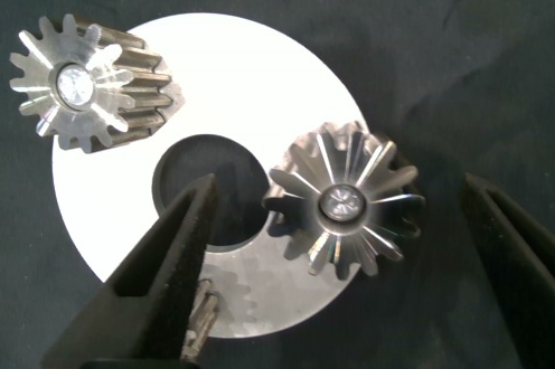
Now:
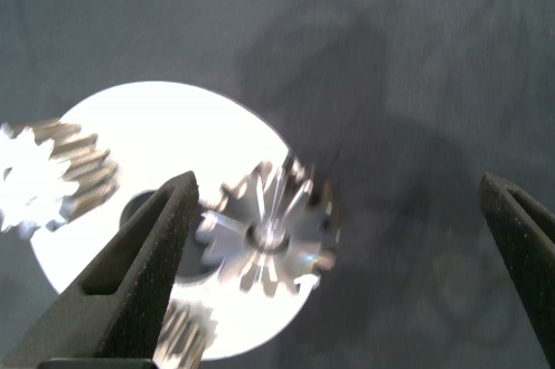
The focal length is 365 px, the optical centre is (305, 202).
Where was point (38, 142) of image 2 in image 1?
moved
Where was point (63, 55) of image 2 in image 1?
hidden
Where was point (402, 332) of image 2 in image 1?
out of view
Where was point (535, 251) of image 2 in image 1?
on the gripper
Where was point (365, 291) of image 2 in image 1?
out of view
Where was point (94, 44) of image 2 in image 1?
hidden
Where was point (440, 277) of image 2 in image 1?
out of view
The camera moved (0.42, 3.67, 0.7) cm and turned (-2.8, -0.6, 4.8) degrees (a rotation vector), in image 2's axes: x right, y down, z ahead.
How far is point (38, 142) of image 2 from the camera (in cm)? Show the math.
Same point in image 1: it moved, so can't triangulate
Depth by eye ≈ 12.2 cm
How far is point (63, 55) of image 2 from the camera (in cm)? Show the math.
Same point in image 1: hidden, so can't triangulate
Depth by eye ≈ 14.8 cm
